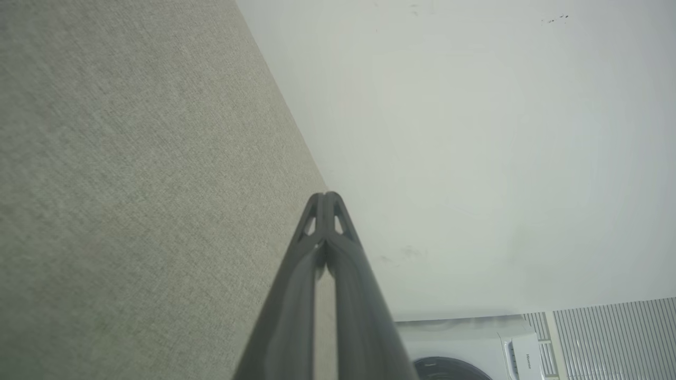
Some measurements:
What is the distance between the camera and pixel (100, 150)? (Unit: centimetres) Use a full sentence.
From where the picture was taken, pixel (100, 150) is about 14.1 centimetres away.

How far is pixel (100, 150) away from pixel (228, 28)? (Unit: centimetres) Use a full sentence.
Measured point to point, pixel (100, 150) and pixel (228, 28) are 22.8 centimetres apart.

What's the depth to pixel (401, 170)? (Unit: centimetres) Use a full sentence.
The depth of pixel (401, 170) is 71.9 centimetres.

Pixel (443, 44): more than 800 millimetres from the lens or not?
No

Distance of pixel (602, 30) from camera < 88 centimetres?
Yes

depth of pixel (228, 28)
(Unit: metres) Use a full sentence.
The estimated depth of pixel (228, 28) from the camera is 0.300 metres.

